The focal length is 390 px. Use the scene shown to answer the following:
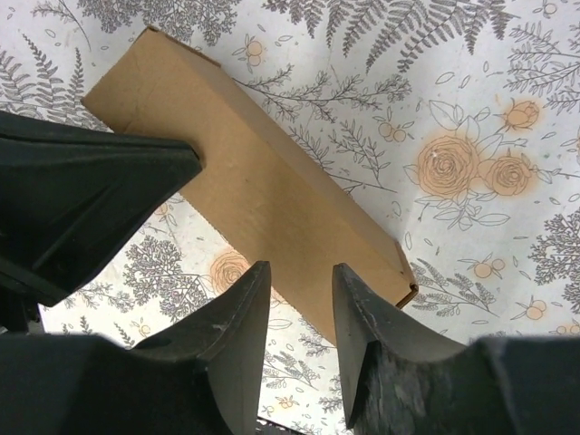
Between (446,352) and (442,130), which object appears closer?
(446,352)

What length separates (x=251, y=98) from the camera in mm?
276

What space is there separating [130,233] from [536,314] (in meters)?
0.27

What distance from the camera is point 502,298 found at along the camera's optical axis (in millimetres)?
270

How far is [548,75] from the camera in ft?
0.80

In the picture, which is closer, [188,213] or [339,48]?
[339,48]

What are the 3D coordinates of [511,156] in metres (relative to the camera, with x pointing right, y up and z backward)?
(0.147, 0.041, -0.254)

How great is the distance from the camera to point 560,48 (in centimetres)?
23.9

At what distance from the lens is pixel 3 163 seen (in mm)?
125

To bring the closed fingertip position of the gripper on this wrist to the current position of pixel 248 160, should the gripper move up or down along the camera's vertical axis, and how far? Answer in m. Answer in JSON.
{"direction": "up", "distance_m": 0.047}

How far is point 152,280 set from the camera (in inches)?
12.29

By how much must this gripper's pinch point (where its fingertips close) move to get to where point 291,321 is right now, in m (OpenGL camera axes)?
(-0.003, -0.059, -0.150)

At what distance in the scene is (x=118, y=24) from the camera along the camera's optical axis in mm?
283

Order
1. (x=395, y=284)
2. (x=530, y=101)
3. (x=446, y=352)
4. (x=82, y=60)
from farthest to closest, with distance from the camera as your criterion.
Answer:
(x=82, y=60), (x=530, y=101), (x=395, y=284), (x=446, y=352)

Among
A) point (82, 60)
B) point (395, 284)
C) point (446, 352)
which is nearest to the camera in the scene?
point (446, 352)

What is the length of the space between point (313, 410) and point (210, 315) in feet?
0.84

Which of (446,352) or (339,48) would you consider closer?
(446,352)

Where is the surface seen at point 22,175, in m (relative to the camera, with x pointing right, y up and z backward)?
(-0.090, 0.014, -0.134)

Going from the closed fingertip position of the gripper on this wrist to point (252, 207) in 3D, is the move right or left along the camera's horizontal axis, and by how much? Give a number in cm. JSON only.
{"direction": "left", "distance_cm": 2.2}

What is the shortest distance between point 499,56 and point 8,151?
0.27m

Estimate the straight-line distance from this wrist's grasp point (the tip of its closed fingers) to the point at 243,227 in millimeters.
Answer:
54

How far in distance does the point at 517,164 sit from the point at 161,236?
10.21 inches

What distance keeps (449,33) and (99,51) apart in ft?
0.80

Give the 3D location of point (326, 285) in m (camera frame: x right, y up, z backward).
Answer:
(0.018, -0.033, -0.191)

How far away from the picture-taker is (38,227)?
15.1 cm

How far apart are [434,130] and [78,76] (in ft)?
0.85

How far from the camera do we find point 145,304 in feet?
1.04
